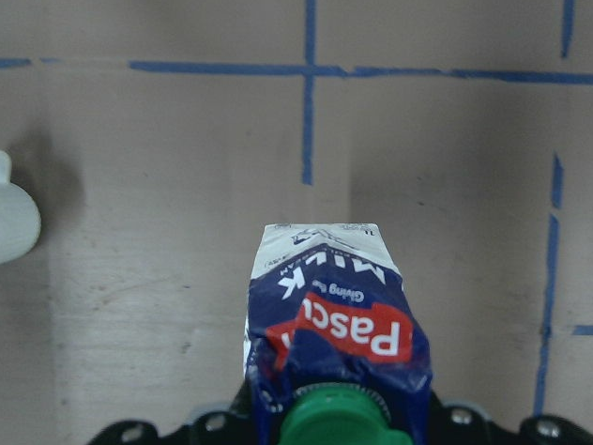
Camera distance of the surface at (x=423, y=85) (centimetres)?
39.6
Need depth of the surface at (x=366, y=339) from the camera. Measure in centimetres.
12.9
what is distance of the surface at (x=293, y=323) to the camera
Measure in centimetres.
13.6
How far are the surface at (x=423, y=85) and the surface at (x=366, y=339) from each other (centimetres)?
32.5
